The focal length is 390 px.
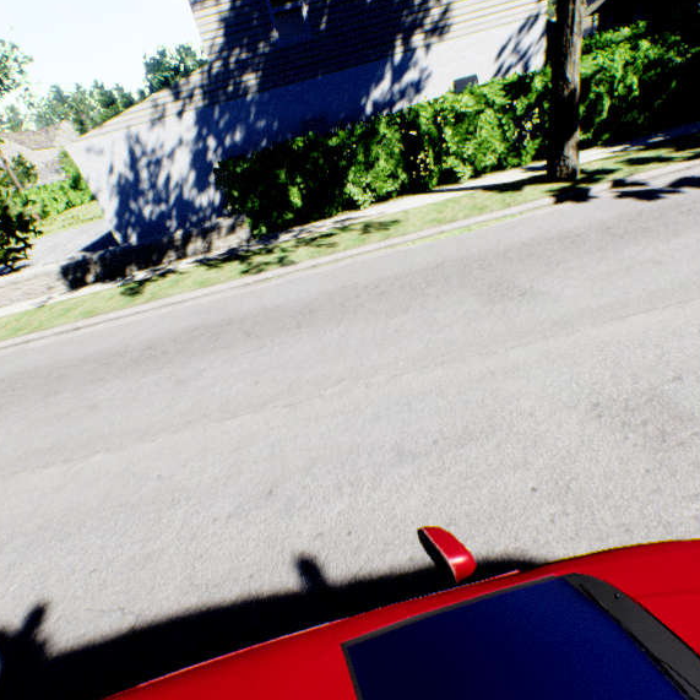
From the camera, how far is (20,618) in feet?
9.92

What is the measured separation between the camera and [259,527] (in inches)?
129

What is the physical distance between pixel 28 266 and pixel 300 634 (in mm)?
19766

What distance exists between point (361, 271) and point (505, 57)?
1024 cm

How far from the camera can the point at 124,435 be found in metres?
4.72

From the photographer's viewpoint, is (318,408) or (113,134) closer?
(318,408)

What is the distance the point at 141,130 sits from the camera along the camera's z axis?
39.3ft

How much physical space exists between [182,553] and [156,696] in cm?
244

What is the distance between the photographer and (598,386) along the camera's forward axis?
3.80m

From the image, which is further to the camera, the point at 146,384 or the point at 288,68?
the point at 288,68

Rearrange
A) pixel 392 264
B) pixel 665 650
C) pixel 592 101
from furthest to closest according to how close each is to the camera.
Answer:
pixel 592 101 → pixel 392 264 → pixel 665 650

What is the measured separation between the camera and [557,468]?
125 inches

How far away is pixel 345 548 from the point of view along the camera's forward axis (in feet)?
9.75

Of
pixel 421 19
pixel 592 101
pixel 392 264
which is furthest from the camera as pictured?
pixel 421 19

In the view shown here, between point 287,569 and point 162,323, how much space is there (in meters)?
5.97

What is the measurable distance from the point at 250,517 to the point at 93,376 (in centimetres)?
444

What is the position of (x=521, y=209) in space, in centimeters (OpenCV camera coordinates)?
(357, -294, 828)

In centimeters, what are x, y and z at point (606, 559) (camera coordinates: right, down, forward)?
(104, 85, 163)

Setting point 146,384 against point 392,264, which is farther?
point 392,264

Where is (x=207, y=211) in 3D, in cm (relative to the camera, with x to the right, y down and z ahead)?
(-495, -481, 1344)

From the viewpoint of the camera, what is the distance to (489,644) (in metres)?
1.22

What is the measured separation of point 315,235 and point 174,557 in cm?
804

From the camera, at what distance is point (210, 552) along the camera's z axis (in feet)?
10.4
